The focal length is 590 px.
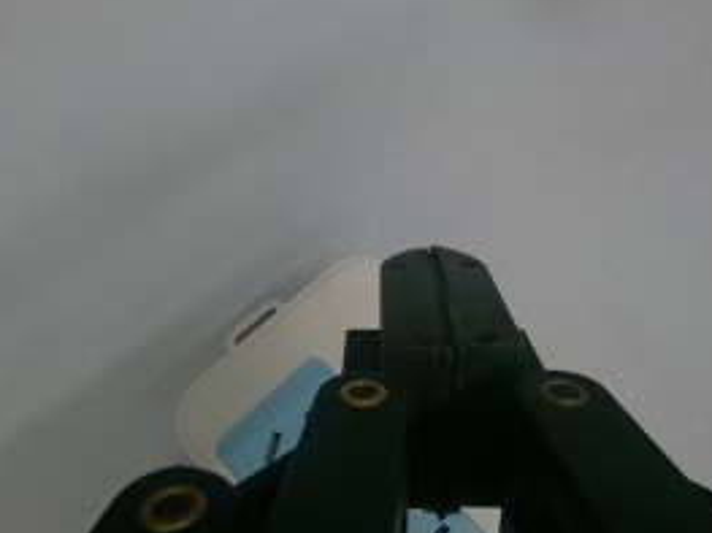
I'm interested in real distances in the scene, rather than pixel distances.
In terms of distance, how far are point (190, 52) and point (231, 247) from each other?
0.077m

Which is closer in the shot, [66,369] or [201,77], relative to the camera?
[66,369]

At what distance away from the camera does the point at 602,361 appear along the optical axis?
0.192m

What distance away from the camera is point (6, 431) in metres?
0.166

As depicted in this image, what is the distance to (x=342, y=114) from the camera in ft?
0.692

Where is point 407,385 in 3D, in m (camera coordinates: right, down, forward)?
(0.007, 0.016, 0.077)

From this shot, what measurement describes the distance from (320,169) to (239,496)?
0.152 meters

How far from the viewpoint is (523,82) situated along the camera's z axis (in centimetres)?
22.5

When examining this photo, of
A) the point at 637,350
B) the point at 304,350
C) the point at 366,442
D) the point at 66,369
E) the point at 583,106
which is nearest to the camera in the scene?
the point at 366,442

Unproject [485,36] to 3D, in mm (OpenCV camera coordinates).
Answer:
(52, -91, 230)

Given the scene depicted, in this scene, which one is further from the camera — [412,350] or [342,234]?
[342,234]

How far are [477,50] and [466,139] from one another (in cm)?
4.1

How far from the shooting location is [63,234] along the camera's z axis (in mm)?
186

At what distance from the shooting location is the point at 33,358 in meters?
0.173

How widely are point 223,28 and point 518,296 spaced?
0.473 feet

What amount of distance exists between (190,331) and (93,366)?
2.9cm

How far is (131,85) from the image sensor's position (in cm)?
20.5

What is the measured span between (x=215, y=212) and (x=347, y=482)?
0.149 meters

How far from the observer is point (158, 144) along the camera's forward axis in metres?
0.199

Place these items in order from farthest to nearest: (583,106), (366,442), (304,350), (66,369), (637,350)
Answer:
(583,106) → (637,350) → (66,369) → (304,350) → (366,442)

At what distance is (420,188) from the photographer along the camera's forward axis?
0.674 feet

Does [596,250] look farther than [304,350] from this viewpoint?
Yes

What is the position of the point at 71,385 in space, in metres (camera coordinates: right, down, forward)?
(-0.082, 0.034, 0.171)
